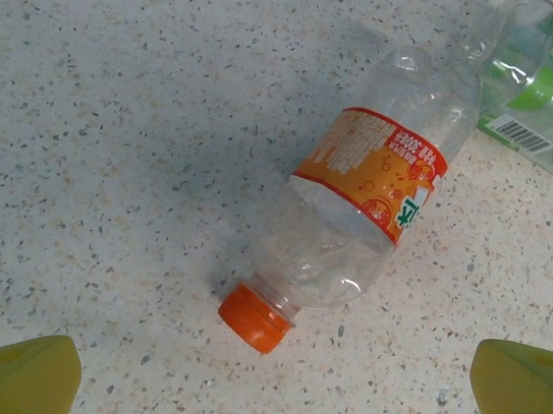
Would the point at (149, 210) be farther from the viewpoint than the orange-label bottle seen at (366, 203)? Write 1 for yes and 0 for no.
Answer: 1
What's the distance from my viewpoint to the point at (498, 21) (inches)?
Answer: 8.2
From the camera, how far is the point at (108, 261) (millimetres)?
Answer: 183
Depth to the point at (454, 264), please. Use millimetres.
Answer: 221
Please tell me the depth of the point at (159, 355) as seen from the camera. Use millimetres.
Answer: 178
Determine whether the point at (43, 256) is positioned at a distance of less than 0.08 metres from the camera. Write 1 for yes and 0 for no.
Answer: 0
